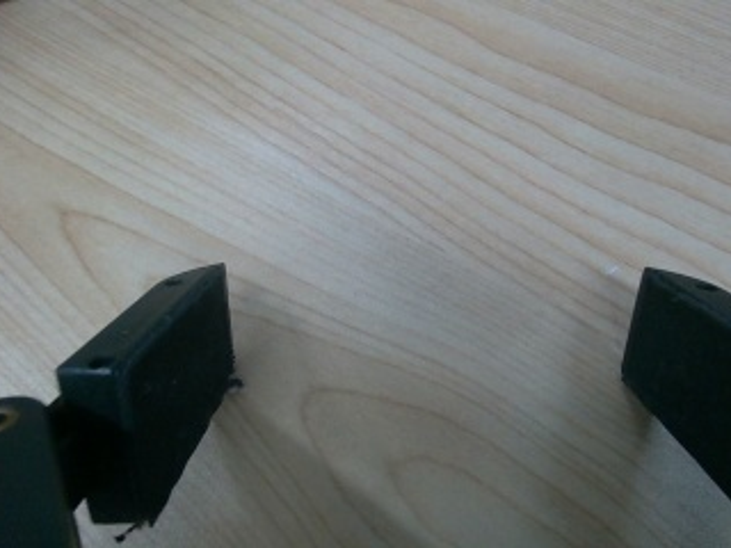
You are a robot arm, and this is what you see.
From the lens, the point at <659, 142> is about 12.9 cm away.
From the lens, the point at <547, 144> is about 12.9 cm away.
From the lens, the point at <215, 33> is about 15.3 cm away.
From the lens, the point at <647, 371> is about 8.6 cm away.
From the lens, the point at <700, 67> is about 14.1 cm away.
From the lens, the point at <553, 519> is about 9.0 cm away.
